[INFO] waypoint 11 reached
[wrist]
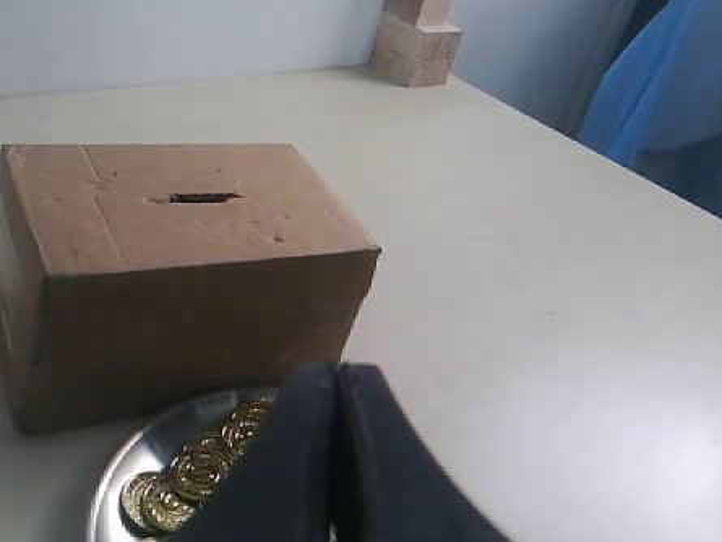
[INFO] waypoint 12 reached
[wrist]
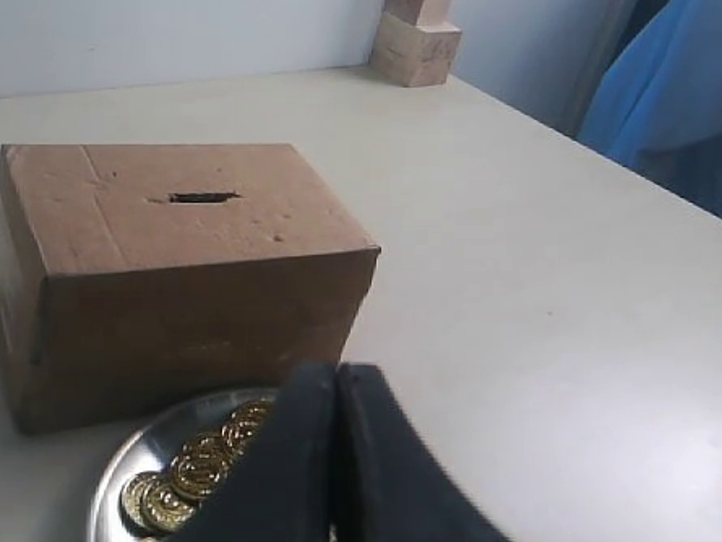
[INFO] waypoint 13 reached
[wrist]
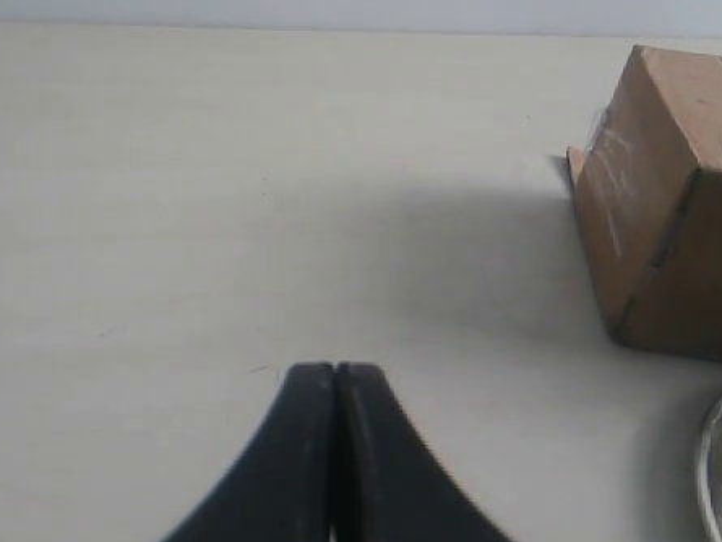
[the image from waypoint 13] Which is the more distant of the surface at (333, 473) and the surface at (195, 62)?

The surface at (195, 62)

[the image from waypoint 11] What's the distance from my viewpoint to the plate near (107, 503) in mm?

About 391 mm

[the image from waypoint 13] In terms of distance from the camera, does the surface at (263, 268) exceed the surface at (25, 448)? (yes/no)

Yes

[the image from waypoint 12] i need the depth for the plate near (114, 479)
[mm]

About 403 mm

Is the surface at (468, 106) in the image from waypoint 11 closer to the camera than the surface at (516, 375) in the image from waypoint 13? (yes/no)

No

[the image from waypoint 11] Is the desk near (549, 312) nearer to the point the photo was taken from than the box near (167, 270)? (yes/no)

No

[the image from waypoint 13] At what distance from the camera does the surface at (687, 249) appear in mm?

About 357 mm

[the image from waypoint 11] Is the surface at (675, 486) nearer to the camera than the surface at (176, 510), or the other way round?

The surface at (176, 510)

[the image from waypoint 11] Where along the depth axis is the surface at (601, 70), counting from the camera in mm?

About 1538 mm

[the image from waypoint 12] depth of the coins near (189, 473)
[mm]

About 420 mm

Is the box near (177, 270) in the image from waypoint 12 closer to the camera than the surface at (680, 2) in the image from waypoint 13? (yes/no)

Yes

